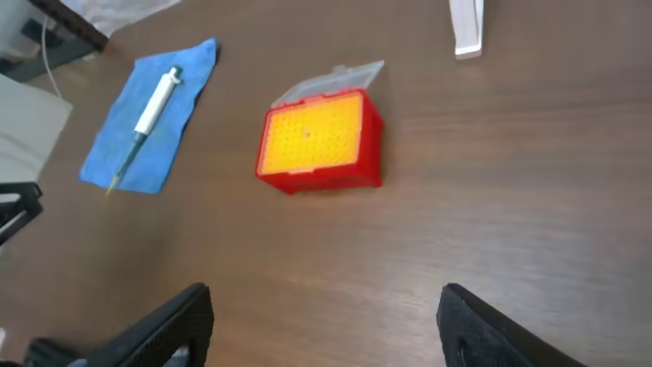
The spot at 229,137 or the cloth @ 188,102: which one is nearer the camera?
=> the spot at 229,137
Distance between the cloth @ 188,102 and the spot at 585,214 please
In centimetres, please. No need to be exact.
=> 58 cm
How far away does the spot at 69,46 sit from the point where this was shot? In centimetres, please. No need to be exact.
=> 132 cm
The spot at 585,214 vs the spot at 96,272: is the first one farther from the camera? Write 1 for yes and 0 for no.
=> 0
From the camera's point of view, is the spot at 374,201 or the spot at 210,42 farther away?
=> the spot at 210,42
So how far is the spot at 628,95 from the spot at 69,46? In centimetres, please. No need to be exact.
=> 171 cm
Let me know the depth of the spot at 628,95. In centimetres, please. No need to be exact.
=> 26 cm
